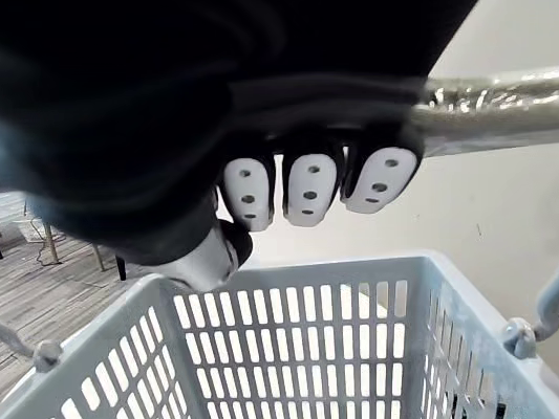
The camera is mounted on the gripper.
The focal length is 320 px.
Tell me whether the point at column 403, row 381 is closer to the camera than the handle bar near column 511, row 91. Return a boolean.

false

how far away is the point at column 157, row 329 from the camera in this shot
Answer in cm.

approx. 28.3 centimetres

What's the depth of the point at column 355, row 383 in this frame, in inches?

approx. 12.4 inches

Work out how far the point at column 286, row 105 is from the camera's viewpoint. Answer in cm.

approx. 8.2 centimetres

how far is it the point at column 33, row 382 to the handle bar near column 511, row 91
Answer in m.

approx. 0.277 metres

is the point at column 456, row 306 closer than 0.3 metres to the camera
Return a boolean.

true

